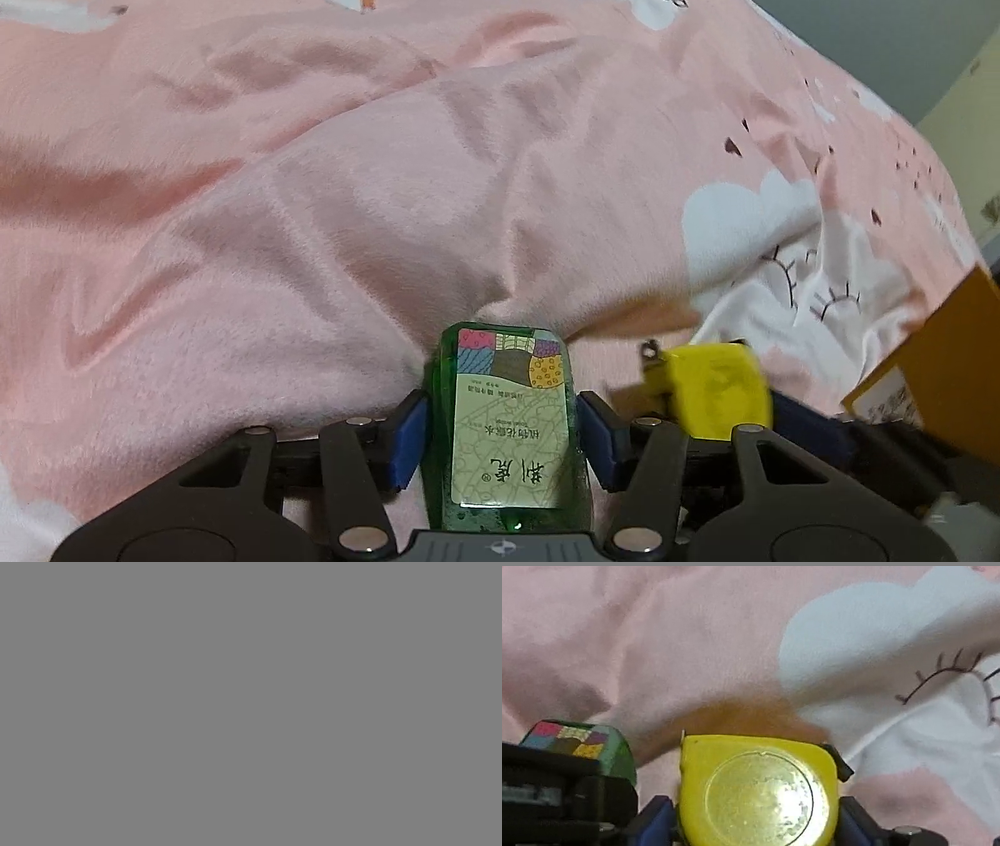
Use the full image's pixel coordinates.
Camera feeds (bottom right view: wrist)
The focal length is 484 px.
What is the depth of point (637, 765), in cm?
18.9
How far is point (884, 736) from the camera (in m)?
0.185
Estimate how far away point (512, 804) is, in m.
0.077
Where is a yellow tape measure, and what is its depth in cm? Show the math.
Location: (760, 807)
Edge pixels: (677, 809), (838, 817)
Span in the image = √((838 - 677)² + (817 - 809)²) = 161 px
True span ≈ 4.3 cm
Depth = focal length × true span / span in the image = 484 × 4.3 / 161 = 12.9 cm
